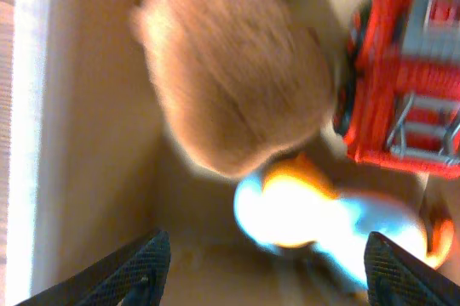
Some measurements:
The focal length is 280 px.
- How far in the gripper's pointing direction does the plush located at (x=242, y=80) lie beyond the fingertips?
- About 2.7 centimeters, forward only.
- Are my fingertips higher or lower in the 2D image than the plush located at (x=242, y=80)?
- The fingertips are lower in the 2D image.
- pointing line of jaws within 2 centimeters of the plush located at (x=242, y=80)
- no
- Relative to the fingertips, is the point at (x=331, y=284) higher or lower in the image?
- In the image, the point at (x=331, y=284) appears lower than the fingertips.
